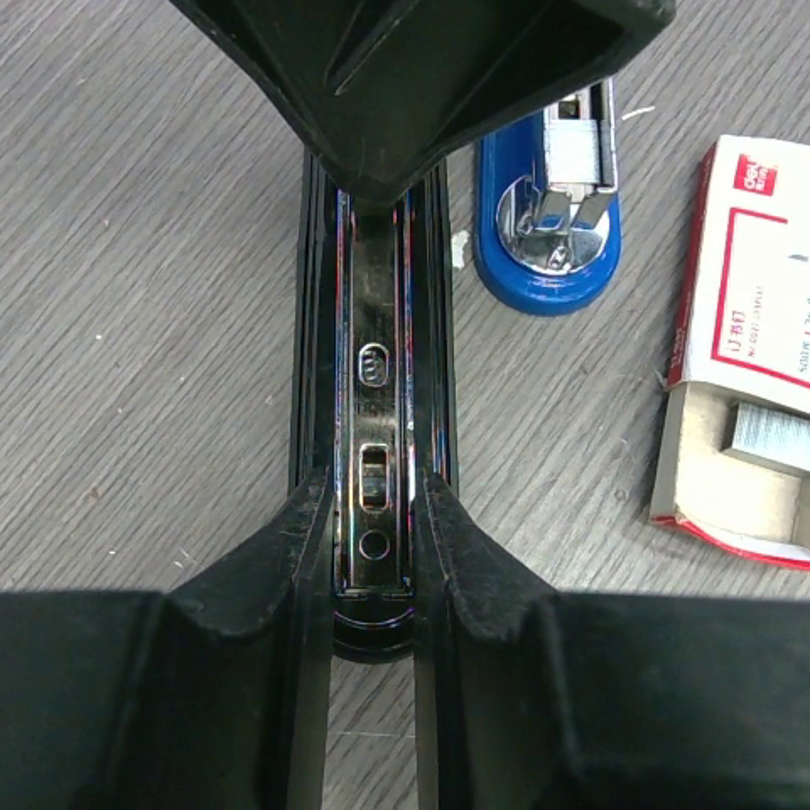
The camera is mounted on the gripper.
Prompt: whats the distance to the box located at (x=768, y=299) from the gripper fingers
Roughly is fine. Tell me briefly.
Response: About 104 mm straight-line.

